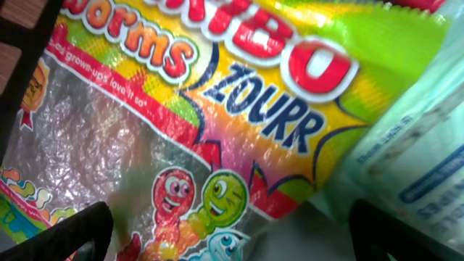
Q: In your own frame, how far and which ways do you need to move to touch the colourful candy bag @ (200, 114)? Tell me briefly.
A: Estimate: 1.0 centimeters left, 4.2 centimeters up and 0.3 centimeters forward.
